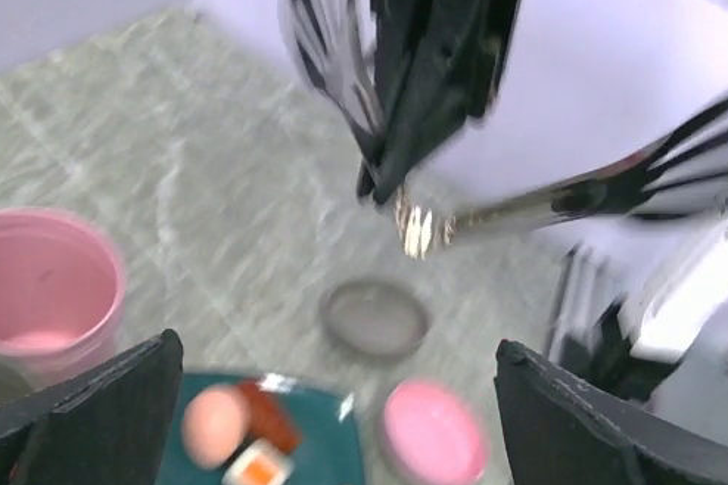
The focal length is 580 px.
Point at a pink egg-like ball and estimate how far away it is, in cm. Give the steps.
Position in the image: (215, 422)
Edge pixels: (187, 451), (242, 396)
Apparent size = sqrt((242 - 187)**2 + (451 - 396)**2) = 78 px
Actual size ~ 5.9 cm
Depth = focal length * actual size / apparent size = 580 * 5.9 / 78 = 43.9 cm
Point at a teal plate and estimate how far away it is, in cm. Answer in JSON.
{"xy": [326, 459], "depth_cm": 49.9}
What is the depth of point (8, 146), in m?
0.584
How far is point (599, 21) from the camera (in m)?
0.702
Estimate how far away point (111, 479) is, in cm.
11.1
